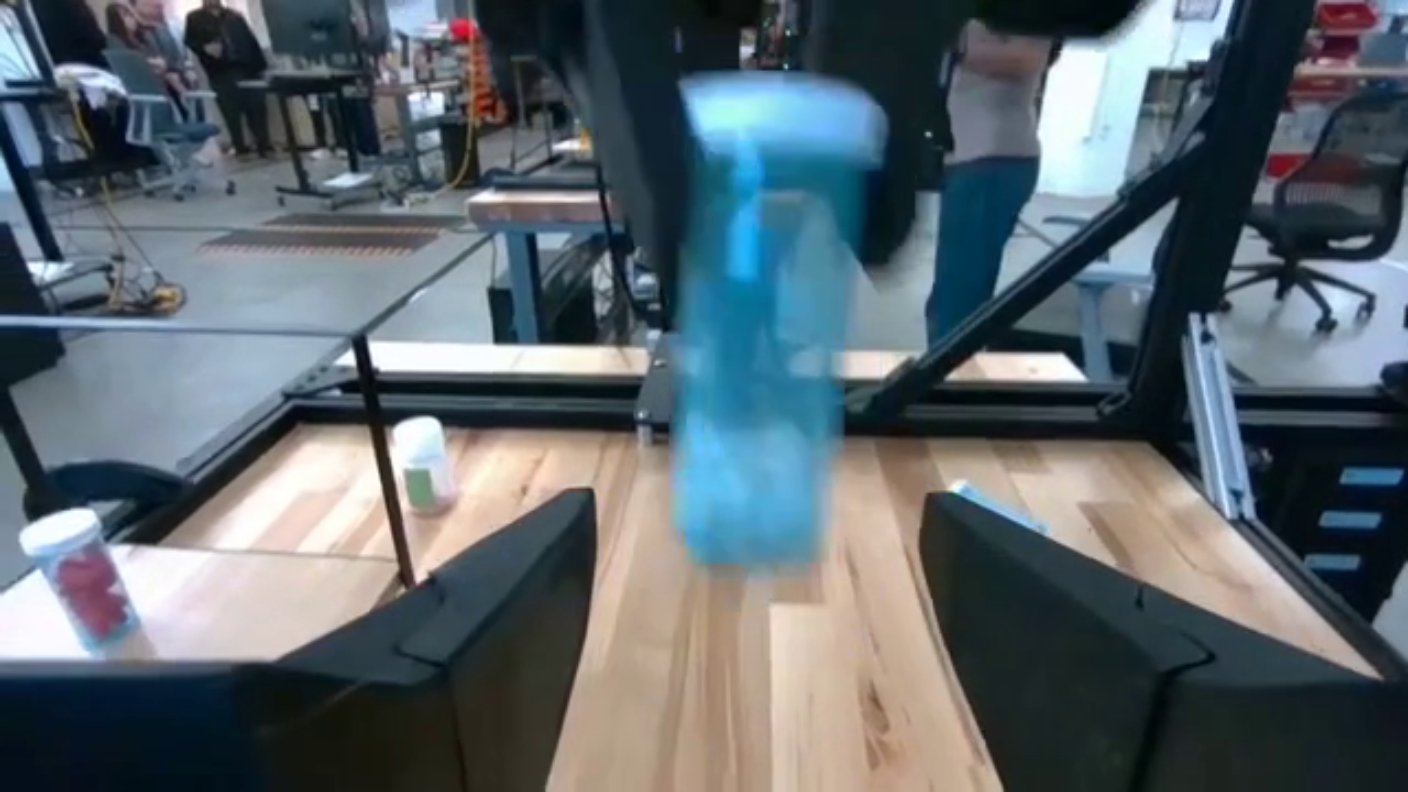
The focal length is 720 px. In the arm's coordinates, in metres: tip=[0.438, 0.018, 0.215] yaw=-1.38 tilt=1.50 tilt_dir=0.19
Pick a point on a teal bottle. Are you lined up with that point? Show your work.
Teal bottle: at (762, 331)
Going straight down, the gripper lands at: (774, 525)
Error right in the image ≈ -0.001 m
Error up in the image ≈ 0.009 m
Image right, in the arm's axes = (cos(yaw), sin(yaw)) = (cos(-1.38), sin(-1.38)) = (0.190, -0.982)
Image up, in the arm's axes = (-sin(yaw), cos(yaw)) = (0.982, 0.190)
Move = error right · image right + error up · image up = -0.001 · (0.190, -0.982) + 0.009 · (0.982, 0.190) = (0.009, 0.003) m
Target = tip + move = (0.438, 0.018) + (0.009, 0.003) = (0.447, 0.021) m
Length of the move = √(0.009² + 0.003²) = 0.009 m
Lined up (within 0.02 m)? 0.009 < 0.02, so yes
